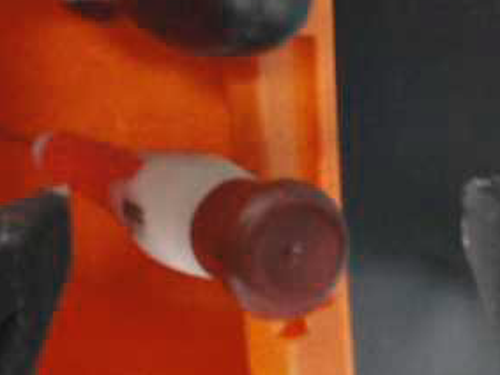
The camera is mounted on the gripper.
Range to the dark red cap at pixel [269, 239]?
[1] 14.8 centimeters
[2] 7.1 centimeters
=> [1]
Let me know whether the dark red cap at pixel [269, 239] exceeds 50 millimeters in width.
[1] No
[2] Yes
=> [1]
